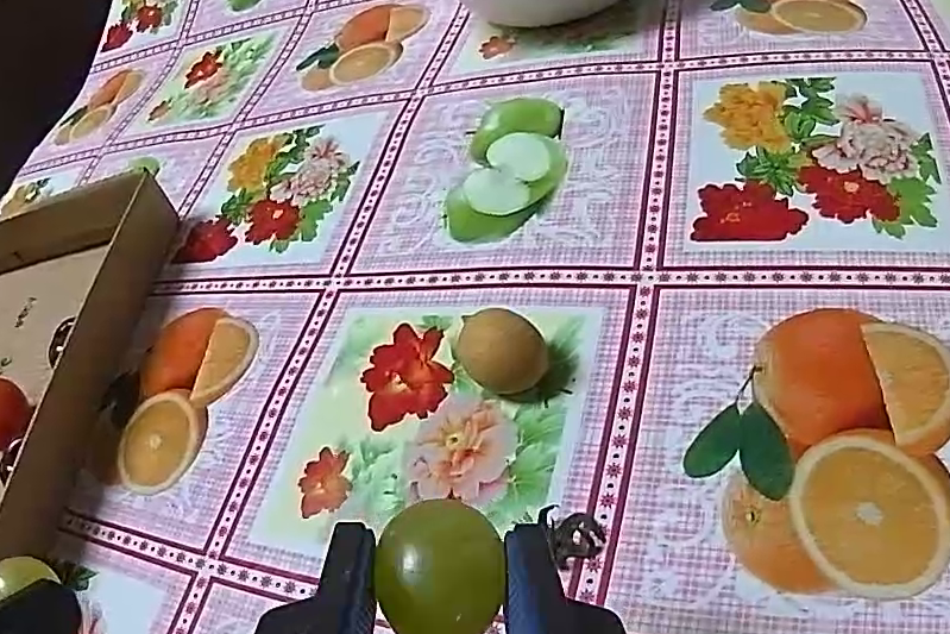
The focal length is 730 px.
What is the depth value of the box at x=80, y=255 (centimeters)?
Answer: 38.2 cm
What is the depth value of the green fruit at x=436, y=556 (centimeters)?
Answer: 11.1 cm
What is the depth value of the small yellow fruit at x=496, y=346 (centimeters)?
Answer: 21.2 cm
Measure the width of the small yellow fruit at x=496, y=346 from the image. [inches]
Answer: 1.1 in
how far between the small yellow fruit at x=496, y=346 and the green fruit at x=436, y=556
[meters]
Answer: 0.108 m
